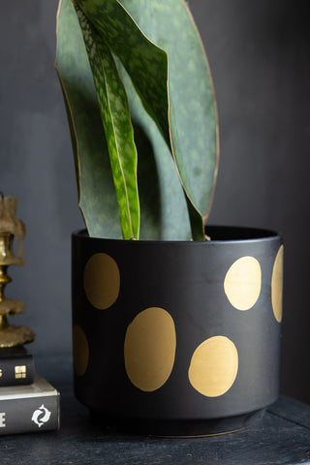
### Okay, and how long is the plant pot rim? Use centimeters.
18.9cm

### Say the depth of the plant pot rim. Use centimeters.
87.1cm

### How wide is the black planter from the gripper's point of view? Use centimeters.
16.2cm

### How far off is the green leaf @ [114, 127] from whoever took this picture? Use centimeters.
75.2cm

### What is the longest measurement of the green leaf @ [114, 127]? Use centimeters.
19.1cm

